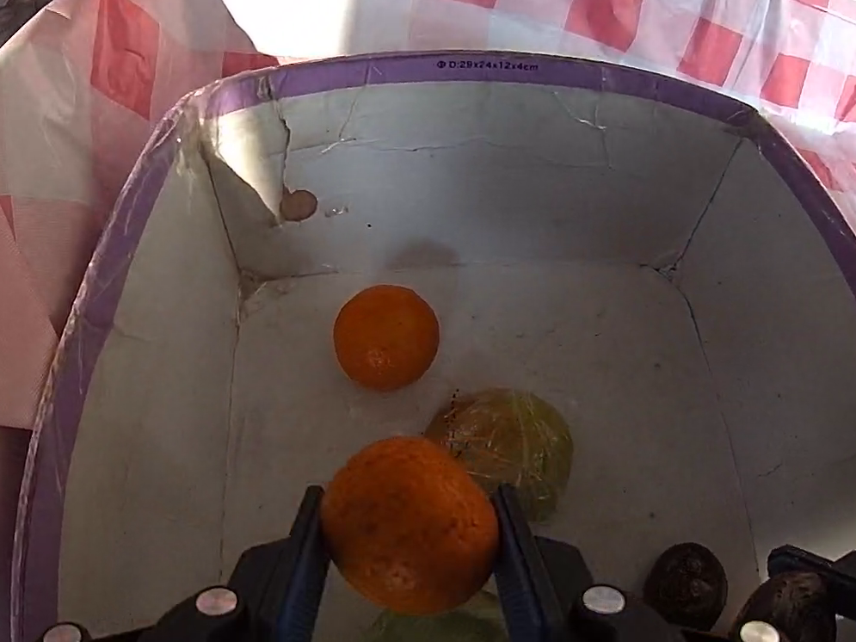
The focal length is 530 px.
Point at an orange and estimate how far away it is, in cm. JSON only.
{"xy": [407, 521], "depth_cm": 9.5}
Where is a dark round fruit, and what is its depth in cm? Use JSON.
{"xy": [684, 584], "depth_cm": 17.7}
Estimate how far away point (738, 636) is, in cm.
6.4
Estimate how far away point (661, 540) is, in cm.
20.8
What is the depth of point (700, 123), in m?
0.190
